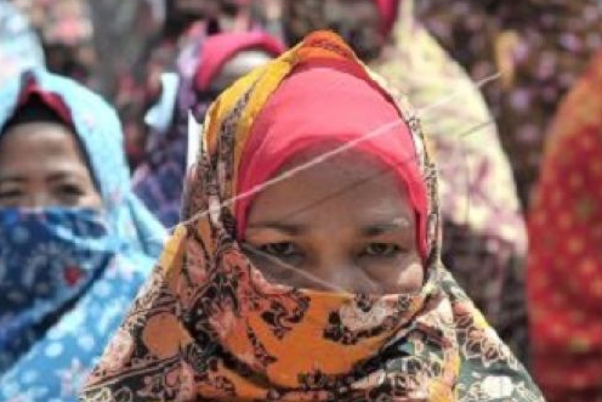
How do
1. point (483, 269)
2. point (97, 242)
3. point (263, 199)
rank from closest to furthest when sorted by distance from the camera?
point (263, 199) < point (97, 242) < point (483, 269)

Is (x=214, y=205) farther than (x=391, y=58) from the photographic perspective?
No

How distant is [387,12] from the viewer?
22.2 ft

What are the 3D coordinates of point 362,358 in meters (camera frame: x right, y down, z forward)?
(0.07, 0.18, 3.20)

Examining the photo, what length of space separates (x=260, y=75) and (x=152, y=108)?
2681 millimetres

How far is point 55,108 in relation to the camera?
189 inches

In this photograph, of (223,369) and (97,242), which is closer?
(223,369)

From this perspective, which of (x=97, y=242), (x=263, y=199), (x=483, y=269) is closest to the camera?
(x=263, y=199)

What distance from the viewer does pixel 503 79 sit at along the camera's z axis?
8040mm

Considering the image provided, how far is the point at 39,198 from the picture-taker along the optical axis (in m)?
4.73

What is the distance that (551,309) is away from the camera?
6.70 meters

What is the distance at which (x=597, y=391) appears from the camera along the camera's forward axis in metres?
6.59

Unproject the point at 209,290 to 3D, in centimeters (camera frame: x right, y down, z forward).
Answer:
(-11, 11, 329)

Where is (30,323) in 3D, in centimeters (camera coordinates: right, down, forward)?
(-44, 20, 457)

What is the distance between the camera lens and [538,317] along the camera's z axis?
6.68 meters

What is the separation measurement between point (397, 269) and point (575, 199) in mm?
3510

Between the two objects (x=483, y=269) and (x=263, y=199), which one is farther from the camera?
(x=483, y=269)

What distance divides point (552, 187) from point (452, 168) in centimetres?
55

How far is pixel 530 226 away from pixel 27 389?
8.18 feet

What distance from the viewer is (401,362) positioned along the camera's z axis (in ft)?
10.5

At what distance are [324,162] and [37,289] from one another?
1451 mm

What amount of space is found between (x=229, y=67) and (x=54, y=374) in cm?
137

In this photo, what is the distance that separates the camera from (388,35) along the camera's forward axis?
6747 millimetres
